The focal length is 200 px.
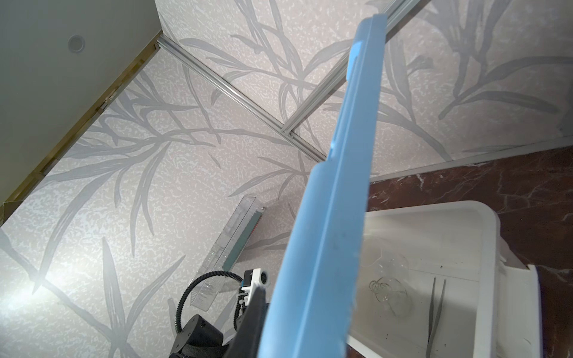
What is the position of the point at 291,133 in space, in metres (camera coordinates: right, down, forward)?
(0.052, -0.181, 0.839)

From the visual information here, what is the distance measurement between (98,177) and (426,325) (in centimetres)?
95.1

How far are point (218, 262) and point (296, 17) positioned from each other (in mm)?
704

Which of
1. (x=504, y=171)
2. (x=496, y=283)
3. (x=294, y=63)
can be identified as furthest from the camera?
(x=294, y=63)

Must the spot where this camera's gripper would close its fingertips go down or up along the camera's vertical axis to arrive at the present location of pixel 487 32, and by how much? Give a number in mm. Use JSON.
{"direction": "up", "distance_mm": 278}

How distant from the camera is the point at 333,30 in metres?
0.45

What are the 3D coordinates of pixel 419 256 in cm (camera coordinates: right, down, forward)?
(32.2, 16.3, 46.2)

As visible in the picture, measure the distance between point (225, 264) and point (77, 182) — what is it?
0.52 meters

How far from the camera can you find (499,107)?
406 mm

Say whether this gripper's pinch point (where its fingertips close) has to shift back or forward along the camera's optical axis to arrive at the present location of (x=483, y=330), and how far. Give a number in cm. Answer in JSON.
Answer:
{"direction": "forward", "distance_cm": 11.5}

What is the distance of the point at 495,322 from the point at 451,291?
22.5 centimetres

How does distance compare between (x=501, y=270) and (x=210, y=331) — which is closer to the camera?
(x=501, y=270)

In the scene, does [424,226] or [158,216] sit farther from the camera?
[158,216]

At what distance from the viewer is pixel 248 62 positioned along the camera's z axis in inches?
25.71

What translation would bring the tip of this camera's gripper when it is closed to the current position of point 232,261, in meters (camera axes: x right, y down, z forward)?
(-0.154, 0.207, 0.588)

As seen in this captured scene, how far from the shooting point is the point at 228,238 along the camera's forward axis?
0.73 m

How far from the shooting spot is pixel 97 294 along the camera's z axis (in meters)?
0.62

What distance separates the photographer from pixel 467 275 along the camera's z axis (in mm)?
385

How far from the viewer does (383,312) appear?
1.598 feet

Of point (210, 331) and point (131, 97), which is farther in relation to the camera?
point (131, 97)

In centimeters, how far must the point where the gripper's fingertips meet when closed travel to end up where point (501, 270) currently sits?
30.3

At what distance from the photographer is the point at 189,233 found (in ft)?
2.34

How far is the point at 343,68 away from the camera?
18.29 inches

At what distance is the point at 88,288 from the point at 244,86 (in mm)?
797

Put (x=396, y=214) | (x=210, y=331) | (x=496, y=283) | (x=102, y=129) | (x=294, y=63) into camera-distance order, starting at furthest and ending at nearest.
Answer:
1. (x=102, y=129)
2. (x=294, y=63)
3. (x=396, y=214)
4. (x=210, y=331)
5. (x=496, y=283)

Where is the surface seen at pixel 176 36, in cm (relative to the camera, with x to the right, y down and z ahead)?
(-36.6, -48.3, 72.3)

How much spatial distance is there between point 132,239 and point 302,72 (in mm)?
726
